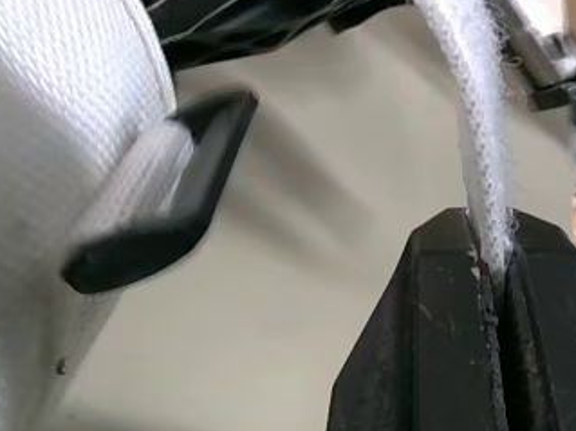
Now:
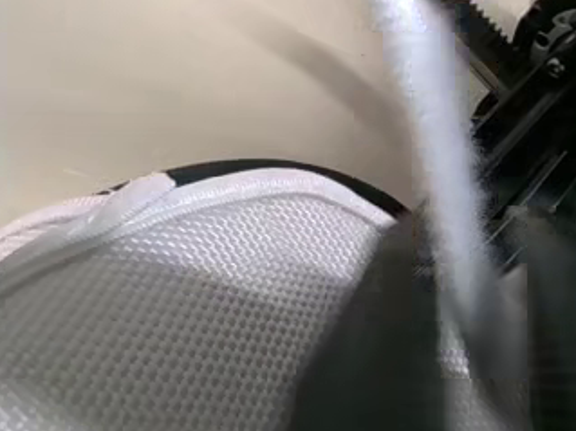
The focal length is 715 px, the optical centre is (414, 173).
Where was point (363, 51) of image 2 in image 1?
out of view
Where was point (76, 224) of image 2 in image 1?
out of view
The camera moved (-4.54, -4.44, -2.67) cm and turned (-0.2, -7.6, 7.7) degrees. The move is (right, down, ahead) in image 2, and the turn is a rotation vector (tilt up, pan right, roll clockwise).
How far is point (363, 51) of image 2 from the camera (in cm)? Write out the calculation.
Same point in image 1: out of view, so can't triangulate
Depth by eye: about 23.4 cm
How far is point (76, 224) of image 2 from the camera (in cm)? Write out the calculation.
Same point in image 1: out of view, so can't triangulate
Depth by eye: about 11.2 cm
